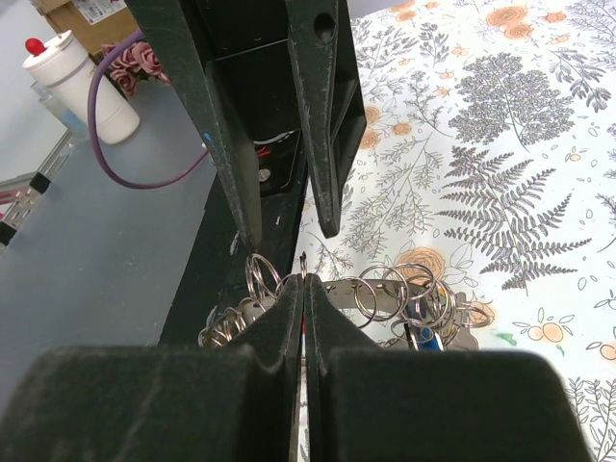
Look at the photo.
### distance camera the red cap at <35, 46>
In cm, please.
54.7

### distance camera the spot at <578, 390>
In cm, please.
21.8

### distance camera the spot at <207, 182>
In cm, please.
48.2

